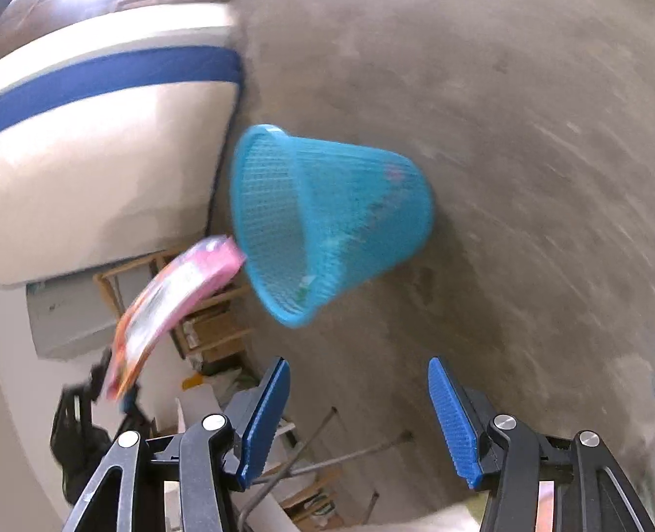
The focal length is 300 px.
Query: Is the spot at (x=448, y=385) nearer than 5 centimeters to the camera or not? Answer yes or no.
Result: no
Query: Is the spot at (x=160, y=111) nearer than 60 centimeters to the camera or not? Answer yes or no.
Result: no
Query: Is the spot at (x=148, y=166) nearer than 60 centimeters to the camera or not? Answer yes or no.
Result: no
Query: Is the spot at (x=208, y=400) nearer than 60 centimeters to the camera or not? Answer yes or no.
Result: no
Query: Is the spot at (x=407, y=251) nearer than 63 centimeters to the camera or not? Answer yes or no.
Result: yes
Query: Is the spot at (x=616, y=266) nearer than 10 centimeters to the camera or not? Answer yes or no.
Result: no
